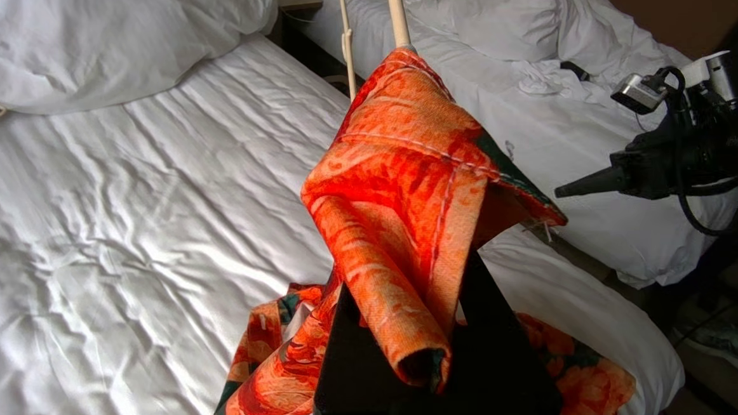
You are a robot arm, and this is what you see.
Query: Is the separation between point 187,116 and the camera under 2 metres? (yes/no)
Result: yes
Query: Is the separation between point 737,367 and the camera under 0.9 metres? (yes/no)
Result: no
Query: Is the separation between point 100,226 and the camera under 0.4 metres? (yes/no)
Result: no
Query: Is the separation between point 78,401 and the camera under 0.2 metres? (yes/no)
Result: no
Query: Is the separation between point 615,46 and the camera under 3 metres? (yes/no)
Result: yes
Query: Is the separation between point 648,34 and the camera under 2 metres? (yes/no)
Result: yes
